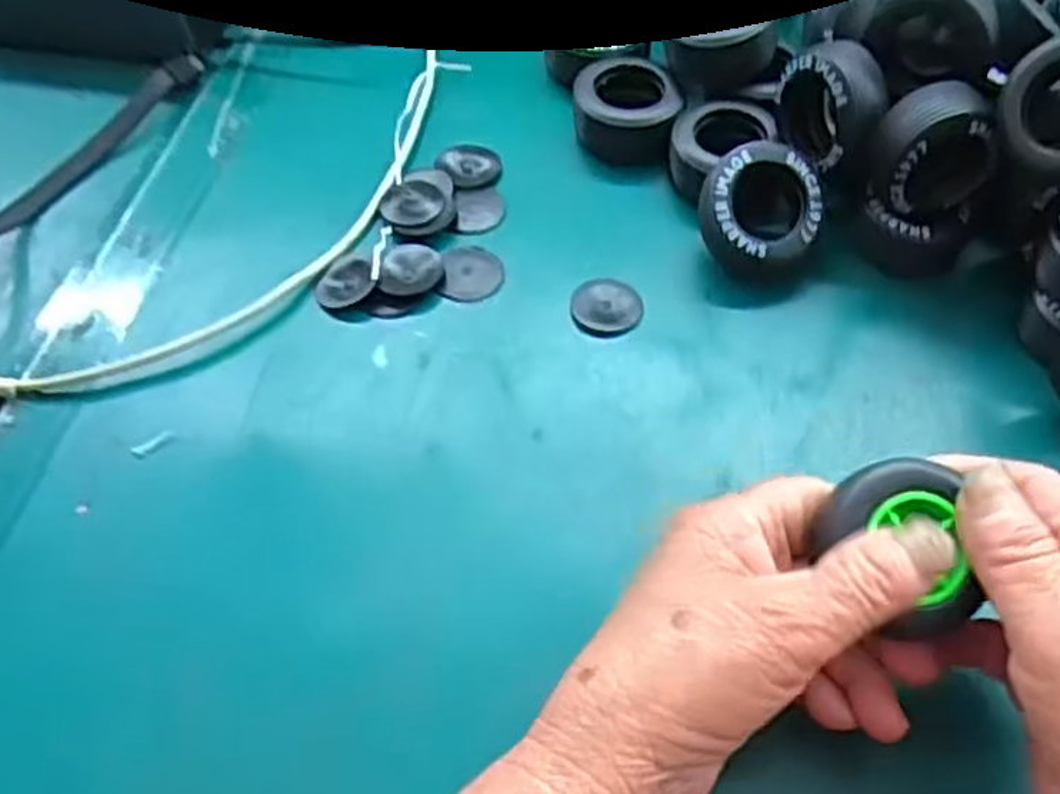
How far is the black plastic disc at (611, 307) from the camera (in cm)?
38.0
